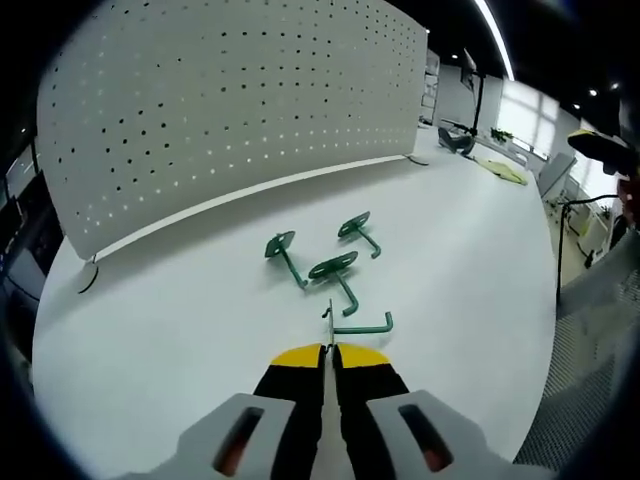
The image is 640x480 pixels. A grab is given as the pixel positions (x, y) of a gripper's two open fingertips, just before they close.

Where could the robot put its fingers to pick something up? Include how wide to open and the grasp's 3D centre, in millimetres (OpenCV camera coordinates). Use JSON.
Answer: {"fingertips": [[339, 218], [365, 253]], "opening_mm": 61, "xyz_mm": [26, -11, 214]}

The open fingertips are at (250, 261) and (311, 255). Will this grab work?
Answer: Yes

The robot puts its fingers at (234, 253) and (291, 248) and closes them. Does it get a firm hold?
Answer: No

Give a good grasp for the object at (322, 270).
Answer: [[313, 263], [325, 290]]

